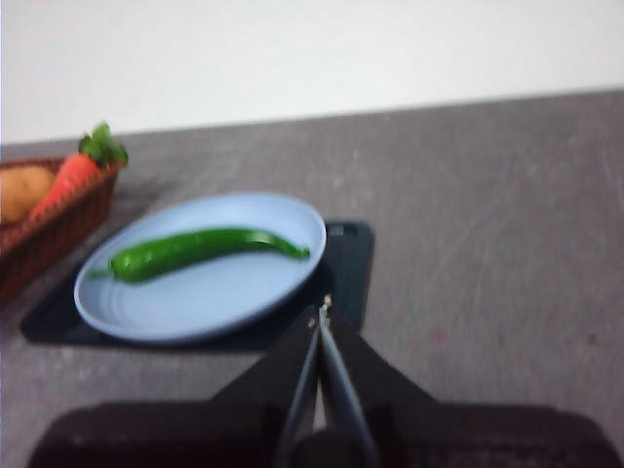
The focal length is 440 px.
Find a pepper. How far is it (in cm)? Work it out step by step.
Pixel: (200, 250)
Edges: (109, 264), (287, 239)
Size in pixels = √((287 − 109)² + (264 − 239)²) = 180 px
Actual size ≈ 14.6 cm
Distance from the camera = focal length × actual size ÷ size in pixels = 440 × 14.6 ÷ 180 = 35.7 cm
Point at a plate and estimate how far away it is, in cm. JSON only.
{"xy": [196, 303], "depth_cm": 34.3}
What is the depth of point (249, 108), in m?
0.748
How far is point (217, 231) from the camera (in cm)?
38.1
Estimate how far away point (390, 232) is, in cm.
40.3
